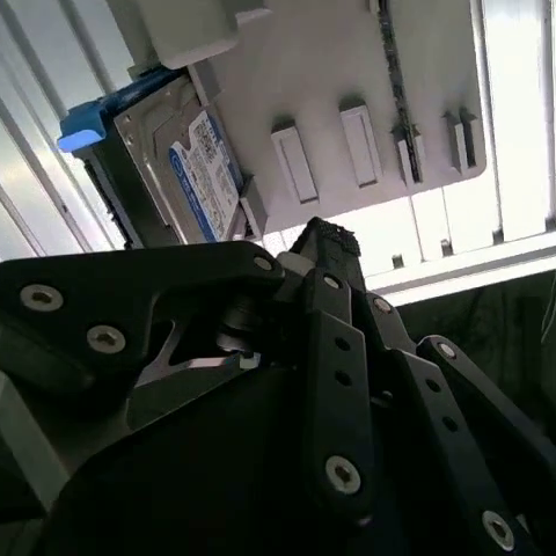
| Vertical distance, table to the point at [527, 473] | 10.5 in. |
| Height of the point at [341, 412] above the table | 10.8 in. |
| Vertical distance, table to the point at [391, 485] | 11.0 in. |
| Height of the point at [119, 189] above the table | 6.1 in. |
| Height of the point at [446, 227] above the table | 0.0 in. |
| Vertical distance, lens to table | 12.8 in. |
